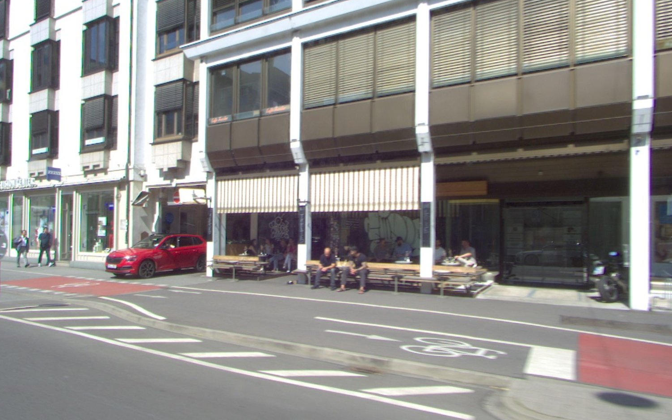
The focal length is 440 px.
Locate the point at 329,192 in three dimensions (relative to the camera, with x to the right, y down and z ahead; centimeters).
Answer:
(-24, -51, 1374)

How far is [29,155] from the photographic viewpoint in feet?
70.8

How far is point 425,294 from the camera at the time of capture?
11916 mm

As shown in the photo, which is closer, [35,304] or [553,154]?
[35,304]

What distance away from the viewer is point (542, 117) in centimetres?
1066

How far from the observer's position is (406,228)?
1519cm

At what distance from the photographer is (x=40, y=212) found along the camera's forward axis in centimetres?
2314

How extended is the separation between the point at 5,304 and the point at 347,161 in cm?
953

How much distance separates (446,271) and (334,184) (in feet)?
14.0

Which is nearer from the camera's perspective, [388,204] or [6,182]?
[388,204]

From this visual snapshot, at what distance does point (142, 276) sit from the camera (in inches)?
595

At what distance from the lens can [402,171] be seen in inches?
499

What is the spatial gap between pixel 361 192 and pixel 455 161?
279 centimetres

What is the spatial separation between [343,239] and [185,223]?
810 cm

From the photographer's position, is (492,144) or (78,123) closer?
(492,144)

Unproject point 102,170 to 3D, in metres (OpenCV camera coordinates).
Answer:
(-10.16, -1.67, 18.45)

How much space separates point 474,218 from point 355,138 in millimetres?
4892

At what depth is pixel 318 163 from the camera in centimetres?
1419

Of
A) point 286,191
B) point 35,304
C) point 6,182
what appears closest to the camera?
point 35,304

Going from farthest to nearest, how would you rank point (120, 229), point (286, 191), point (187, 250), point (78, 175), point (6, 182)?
point (6, 182) > point (78, 175) > point (120, 229) > point (187, 250) > point (286, 191)

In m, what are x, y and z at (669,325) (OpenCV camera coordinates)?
(6.13, 2.06, 8.49)

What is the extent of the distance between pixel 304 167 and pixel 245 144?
225cm

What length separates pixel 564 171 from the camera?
13142mm
